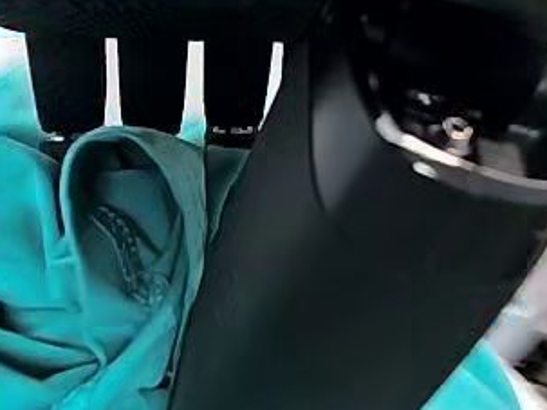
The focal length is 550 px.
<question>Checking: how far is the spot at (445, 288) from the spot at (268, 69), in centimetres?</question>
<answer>Approximately 6.2 centimetres</answer>
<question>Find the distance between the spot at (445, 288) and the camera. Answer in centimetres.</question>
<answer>Approximately 7.7 centimetres</answer>
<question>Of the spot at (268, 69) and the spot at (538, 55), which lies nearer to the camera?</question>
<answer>The spot at (538, 55)</answer>
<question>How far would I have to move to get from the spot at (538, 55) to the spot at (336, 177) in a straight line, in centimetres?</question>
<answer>Approximately 3.1 centimetres</answer>
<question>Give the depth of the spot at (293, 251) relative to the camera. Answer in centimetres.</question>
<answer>Approximately 7.8 centimetres</answer>
